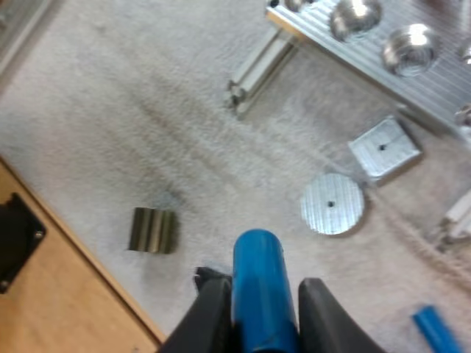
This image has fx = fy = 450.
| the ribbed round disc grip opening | 4.9 cm. |
